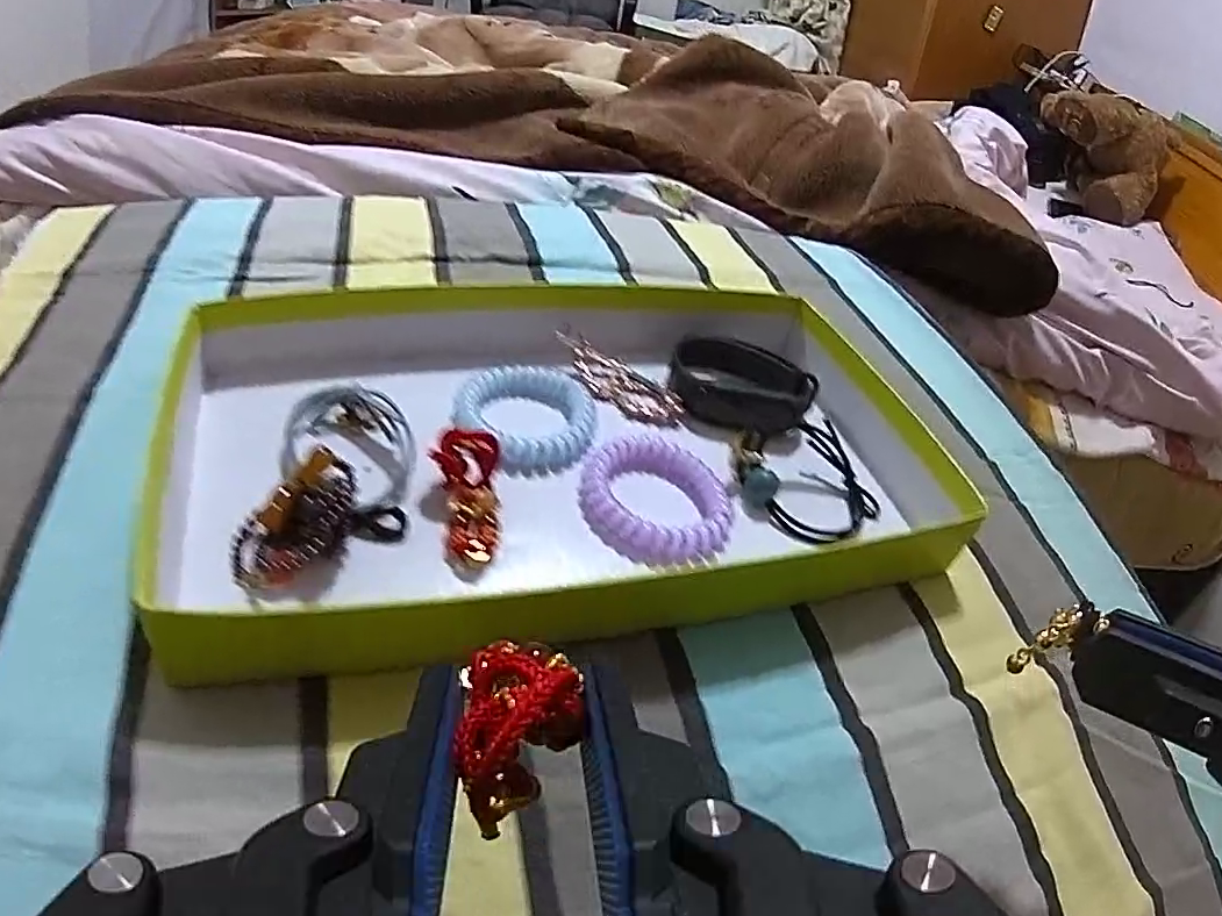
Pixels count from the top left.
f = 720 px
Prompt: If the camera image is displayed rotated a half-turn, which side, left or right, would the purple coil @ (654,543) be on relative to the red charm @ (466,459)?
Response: left

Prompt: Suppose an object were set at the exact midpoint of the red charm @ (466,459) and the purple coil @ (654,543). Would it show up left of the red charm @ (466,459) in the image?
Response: no

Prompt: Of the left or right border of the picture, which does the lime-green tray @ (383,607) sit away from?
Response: right

